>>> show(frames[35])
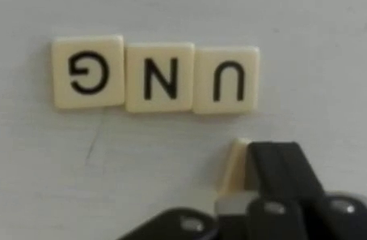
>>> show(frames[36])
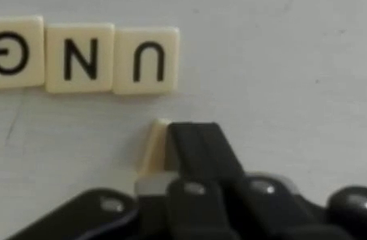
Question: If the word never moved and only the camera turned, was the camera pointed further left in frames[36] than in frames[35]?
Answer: no

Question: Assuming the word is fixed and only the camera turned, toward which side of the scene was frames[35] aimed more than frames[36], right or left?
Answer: left

